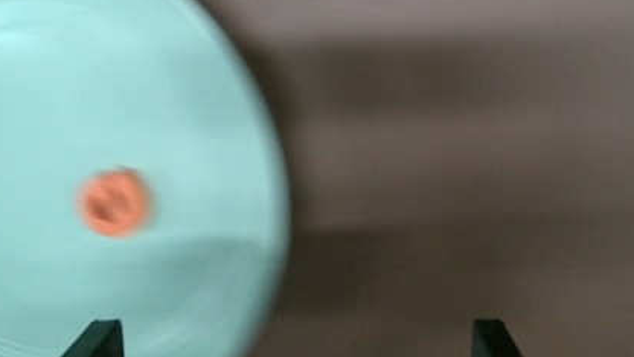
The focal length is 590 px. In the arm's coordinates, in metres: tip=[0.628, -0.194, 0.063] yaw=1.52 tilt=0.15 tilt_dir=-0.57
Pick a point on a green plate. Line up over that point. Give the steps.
Green plate: pixel (25, 60)
Going straight down, the gripper lands at: (323, 233)
Offset right in the picture ≈ -0.108 m
Offset up in the picture ≈ 0.069 m
Picture right, in the arm's axes = (cos(yaw), sin(yaw)) = (cos(1.52), sin(1.52)) = (0.051, 0.999)
Picture up, in the arm's axes = (-sin(yaw), cos(yaw)) = (-0.999, 0.051)
Move = offset right × picture right + offset up × picture up = -0.108 × (0.051, 0.999) + 0.069 × (-0.999, 0.051) = (-0.074, -0.104) m
Goal = tip + move = (0.628, -0.194) + (-0.074, -0.104) = (0.554, -0.298) m
Distance to move = √((-0.074)² + (-0.104)²) = 0.128 m
Lined up to begin with (within 0.02 m)? 0.128 ≥ 0.02, so no
